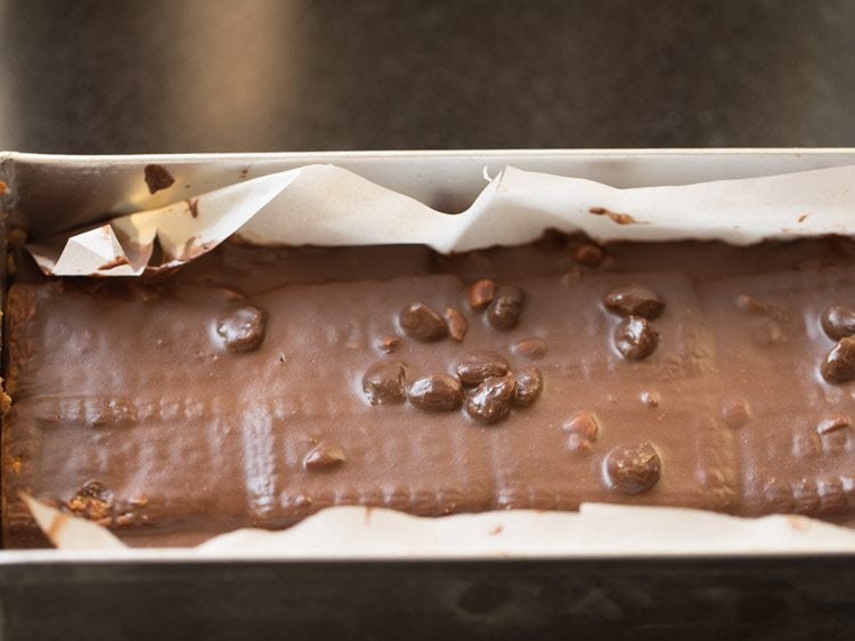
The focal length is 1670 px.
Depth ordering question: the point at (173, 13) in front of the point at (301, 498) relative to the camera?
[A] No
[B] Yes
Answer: [A]
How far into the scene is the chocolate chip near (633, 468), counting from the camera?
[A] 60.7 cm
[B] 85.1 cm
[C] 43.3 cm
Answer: [C]
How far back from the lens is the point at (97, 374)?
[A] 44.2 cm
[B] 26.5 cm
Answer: [A]
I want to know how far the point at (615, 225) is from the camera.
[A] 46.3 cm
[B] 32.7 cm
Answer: [A]
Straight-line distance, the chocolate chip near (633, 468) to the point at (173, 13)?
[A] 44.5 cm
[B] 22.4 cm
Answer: [B]
